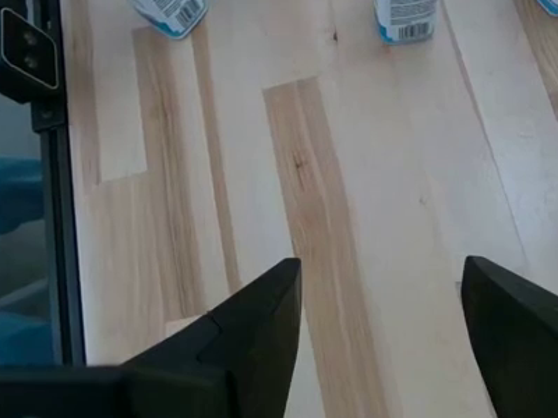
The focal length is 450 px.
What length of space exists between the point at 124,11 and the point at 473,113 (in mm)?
264

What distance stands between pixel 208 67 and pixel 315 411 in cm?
23.4

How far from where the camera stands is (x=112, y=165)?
1.066 ft

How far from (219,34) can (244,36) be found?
0.019m

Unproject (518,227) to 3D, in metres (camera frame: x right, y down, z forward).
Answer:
(0.139, 0.011, 0.248)

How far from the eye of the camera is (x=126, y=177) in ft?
1.051

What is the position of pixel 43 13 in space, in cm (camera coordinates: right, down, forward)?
(-17.7, -15.0, 37.0)

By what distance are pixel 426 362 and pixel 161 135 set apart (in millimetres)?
223

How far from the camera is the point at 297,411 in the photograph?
259 mm

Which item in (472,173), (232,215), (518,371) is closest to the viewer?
(518,371)

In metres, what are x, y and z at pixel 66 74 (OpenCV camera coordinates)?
(-0.153, -0.098, 0.352)

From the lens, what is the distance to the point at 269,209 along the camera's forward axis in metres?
0.290

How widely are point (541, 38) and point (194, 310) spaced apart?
27.8 cm

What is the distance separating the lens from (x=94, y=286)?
12.14 inches

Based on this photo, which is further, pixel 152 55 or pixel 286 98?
pixel 152 55

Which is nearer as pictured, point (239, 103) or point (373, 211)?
point (373, 211)

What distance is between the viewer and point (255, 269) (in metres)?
0.284

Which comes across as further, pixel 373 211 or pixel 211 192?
pixel 211 192

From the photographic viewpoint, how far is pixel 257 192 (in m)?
0.294

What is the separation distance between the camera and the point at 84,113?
13.41 inches

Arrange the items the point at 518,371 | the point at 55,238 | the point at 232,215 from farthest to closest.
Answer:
the point at 55,238, the point at 232,215, the point at 518,371

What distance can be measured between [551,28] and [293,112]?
17.6 centimetres

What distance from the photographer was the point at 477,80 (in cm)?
27.4
